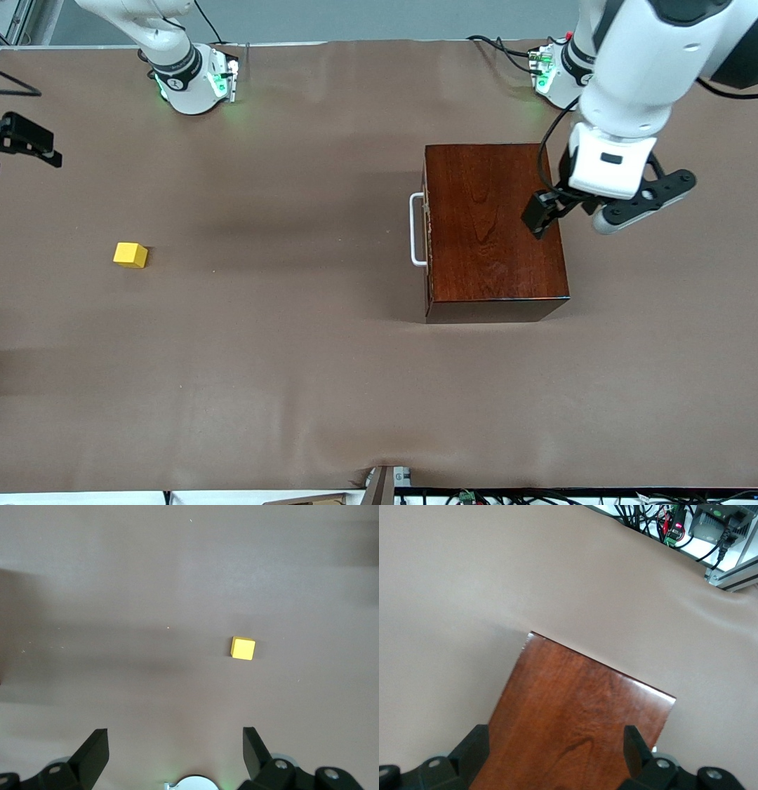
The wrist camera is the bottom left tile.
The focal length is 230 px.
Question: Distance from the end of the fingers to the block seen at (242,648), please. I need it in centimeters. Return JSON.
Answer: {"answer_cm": 44.2}

